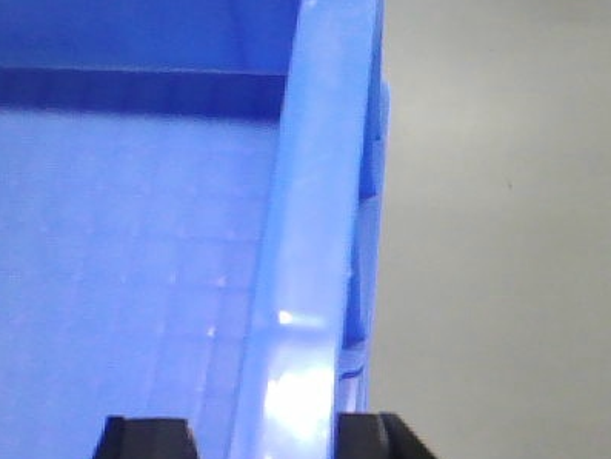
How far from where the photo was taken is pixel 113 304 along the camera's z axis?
0.965 ft

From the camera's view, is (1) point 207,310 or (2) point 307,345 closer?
(2) point 307,345

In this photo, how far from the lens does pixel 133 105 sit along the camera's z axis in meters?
0.35

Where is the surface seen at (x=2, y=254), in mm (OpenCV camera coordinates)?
(-130, 11, 317)

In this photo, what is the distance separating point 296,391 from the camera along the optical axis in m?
0.12

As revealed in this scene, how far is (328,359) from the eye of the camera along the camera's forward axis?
13.1 centimetres

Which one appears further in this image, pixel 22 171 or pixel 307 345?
pixel 22 171

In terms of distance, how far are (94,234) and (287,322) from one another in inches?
7.31

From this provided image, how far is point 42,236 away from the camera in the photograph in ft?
1.02

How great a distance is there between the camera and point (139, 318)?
298 millimetres

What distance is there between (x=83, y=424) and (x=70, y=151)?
0.14 m

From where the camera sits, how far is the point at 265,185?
389 mm

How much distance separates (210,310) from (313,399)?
7.81 inches

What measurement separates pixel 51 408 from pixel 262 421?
183 mm

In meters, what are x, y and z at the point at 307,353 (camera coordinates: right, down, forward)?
(0.000, 0.021, 0.130)

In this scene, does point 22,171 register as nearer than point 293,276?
No

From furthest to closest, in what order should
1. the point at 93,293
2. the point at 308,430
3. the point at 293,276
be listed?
1. the point at 93,293
2. the point at 293,276
3. the point at 308,430

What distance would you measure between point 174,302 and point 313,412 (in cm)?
20.5

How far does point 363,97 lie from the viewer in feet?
0.57

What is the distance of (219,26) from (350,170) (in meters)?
0.21

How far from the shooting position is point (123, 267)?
1.007 feet

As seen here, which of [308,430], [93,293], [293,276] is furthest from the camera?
[93,293]

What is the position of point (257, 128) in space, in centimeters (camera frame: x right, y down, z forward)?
(-2.4, -5.0, 37.6)
